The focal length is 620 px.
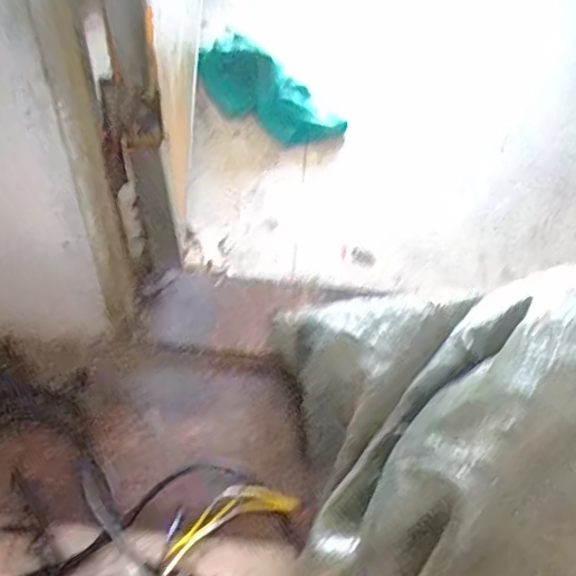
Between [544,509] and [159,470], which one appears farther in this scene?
[159,470]

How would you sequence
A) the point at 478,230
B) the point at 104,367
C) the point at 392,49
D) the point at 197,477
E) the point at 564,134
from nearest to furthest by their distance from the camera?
the point at 197,477 → the point at 104,367 → the point at 478,230 → the point at 564,134 → the point at 392,49

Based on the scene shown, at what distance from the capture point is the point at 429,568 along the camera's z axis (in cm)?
39.4

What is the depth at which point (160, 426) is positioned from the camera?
63.5 cm

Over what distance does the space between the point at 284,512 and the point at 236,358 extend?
18.4 centimetres

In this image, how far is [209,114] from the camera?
947 mm

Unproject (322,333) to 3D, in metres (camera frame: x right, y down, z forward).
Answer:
(0.034, 0.045, 0.617)

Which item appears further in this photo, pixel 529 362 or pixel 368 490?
pixel 368 490

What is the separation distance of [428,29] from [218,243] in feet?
2.706

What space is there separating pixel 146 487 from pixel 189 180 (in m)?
0.436

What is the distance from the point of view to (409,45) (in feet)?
4.201

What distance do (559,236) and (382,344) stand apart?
401 mm

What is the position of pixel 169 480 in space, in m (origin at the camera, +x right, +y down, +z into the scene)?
(-0.114, 0.184, 0.591)

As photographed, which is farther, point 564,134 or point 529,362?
point 564,134

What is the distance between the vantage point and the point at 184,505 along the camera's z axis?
57.3cm

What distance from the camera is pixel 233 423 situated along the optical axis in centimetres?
63.2

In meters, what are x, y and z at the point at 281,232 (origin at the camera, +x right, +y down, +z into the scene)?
(-0.008, -0.074, 0.831)

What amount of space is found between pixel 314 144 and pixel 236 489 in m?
0.562

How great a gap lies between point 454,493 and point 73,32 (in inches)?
17.41

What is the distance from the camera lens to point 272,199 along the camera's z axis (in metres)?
0.880

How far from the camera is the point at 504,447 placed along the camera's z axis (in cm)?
40.8

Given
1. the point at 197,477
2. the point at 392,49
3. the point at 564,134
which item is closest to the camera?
the point at 197,477

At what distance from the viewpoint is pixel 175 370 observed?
68.2cm
